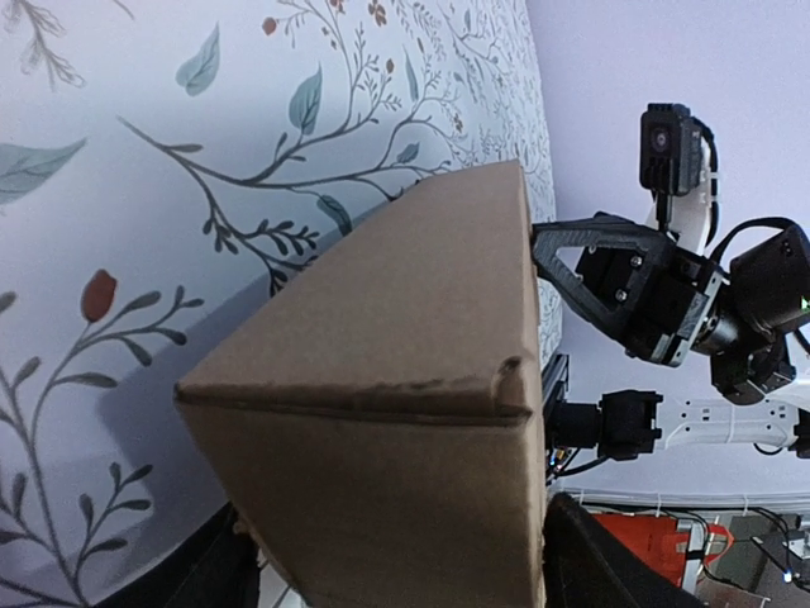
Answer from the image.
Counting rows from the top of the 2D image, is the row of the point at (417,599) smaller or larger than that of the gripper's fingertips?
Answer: larger
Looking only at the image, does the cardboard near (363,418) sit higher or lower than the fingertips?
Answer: higher
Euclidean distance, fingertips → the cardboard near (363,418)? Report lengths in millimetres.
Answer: 51
